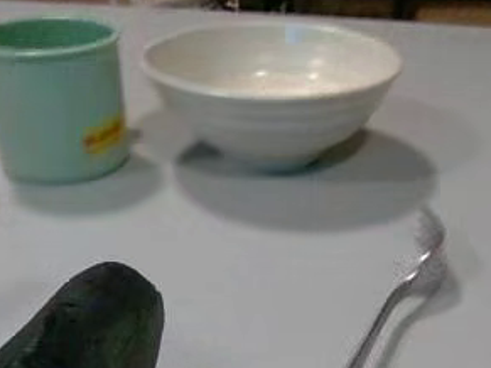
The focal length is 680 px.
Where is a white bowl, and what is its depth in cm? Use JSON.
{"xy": [228, 64], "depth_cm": 46.1}
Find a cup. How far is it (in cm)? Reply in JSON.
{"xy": [48, 70], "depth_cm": 34.8}
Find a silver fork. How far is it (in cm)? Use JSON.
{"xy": [424, 279], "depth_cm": 31.9}
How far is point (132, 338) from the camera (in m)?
0.09
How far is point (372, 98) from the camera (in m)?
0.38
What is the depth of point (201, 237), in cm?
34.4
